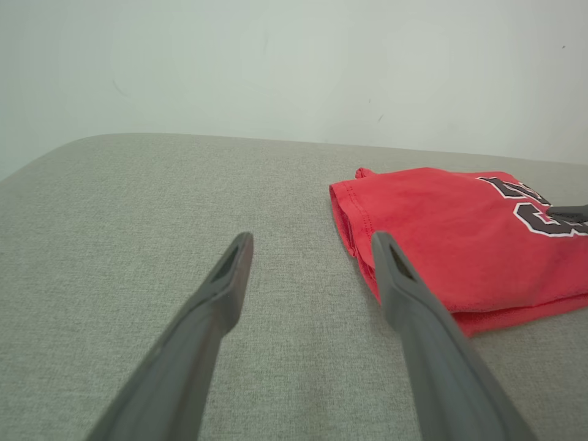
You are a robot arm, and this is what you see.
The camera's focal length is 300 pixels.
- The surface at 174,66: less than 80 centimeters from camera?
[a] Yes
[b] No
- a
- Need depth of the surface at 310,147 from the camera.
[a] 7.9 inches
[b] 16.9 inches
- b
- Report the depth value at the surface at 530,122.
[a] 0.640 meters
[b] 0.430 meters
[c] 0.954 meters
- a
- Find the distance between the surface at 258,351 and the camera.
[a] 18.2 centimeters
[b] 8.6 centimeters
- a
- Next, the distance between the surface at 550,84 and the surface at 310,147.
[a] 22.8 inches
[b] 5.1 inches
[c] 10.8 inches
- a
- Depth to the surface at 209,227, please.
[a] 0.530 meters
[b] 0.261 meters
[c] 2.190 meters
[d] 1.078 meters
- b
